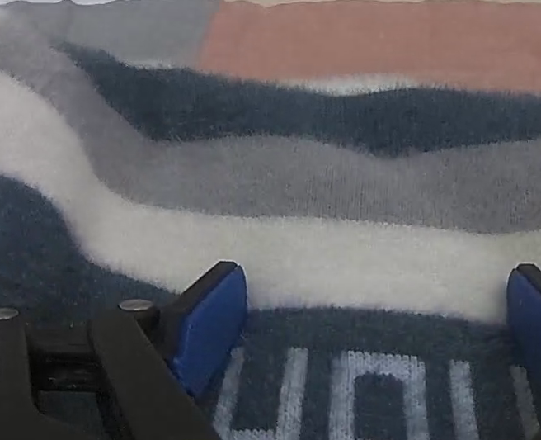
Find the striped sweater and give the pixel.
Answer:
[378,184]

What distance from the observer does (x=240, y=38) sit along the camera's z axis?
13.90 inches

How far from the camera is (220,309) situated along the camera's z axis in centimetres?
12.5

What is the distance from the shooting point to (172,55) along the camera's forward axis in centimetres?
34.1

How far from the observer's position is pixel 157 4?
379mm

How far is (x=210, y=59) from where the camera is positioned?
339mm

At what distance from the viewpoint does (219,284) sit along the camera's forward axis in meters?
0.126
